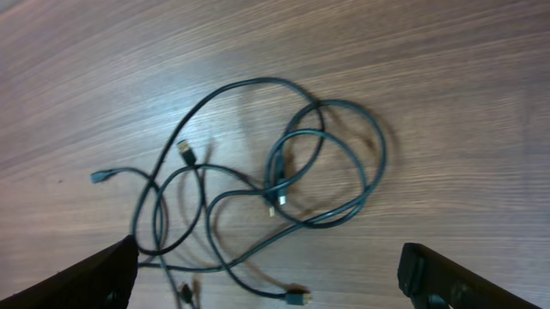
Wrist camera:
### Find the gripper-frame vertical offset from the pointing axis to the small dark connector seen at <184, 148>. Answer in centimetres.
In the gripper frame, the vertical correction needed to align with the small dark connector seen at <184, 148> is 7.1 cm down.

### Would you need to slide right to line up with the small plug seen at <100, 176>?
No.

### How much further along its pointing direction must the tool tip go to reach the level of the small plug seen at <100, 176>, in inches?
11.3 in from the fingertips.

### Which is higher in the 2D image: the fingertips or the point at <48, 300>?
The fingertips are higher in the 2D image.

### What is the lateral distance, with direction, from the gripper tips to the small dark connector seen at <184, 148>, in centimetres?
Roughly 11.4 cm to the left for the small dark connector seen at <184, 148>.

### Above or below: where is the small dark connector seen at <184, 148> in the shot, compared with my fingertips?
The small dark connector seen at <184, 148> appears above the fingertips in the shot.

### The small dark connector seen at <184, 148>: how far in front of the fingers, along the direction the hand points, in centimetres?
Around 25.4 cm to go.

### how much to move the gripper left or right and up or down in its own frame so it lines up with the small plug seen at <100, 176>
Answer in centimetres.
The sideways and vertical offset from the gripper's axis to the small plug seen at <100, 176> is 25.8 cm to the left and 13.0 cm down.

